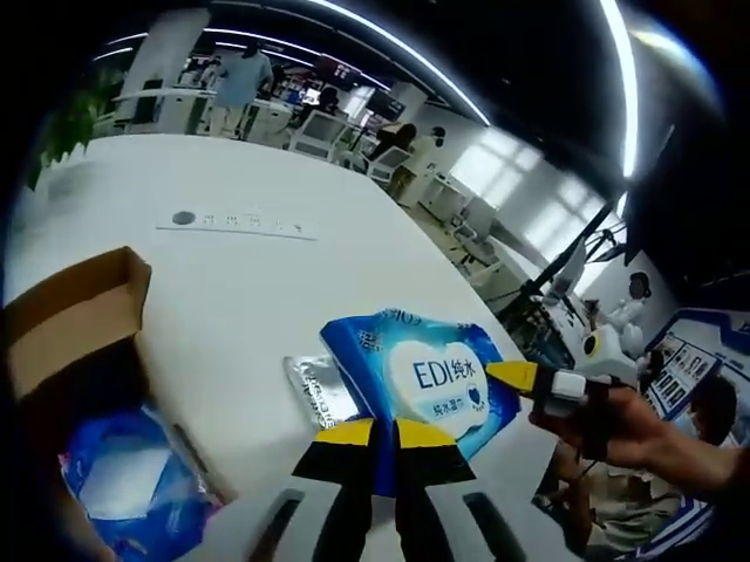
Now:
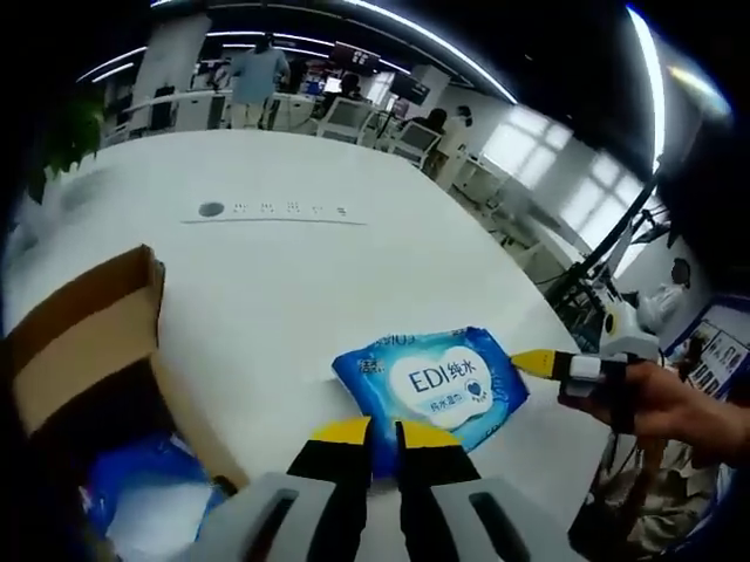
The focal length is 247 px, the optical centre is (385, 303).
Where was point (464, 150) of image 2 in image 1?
[433, 169]
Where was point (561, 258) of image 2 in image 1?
[520, 275]
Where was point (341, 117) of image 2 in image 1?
[315, 130]
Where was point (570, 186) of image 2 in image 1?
[534, 206]
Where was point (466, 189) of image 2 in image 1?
[432, 206]
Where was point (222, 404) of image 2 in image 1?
[188, 390]
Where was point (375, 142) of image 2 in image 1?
[346, 156]
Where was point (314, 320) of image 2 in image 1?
[269, 323]
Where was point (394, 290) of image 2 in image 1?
[341, 301]
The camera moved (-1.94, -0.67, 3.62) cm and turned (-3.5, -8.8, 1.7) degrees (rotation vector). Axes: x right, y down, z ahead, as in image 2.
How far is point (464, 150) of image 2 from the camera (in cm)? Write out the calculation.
In image 1: (433, 169)
Lens distortion: too large to triangulate
Estimated depth ≈ 285.3 cm
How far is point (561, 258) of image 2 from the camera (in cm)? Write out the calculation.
In image 1: (520, 275)
Lens distortion: too large to triangulate
Estimated depth ≈ 145.4 cm
